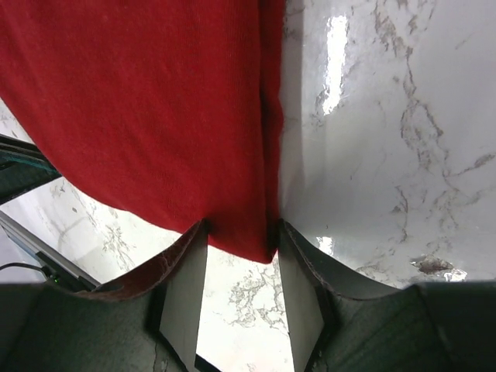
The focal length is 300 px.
left/right distance from the fingertips to the red cloth at (x=147, y=98)
Give it in meters. Answer in JSON. Count right as positive.
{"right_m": -0.041}
how far is the red cloth at (x=147, y=98) in front of gripper along the direction its pointing
Give it in meters. Answer in JSON.
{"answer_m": 0.033}
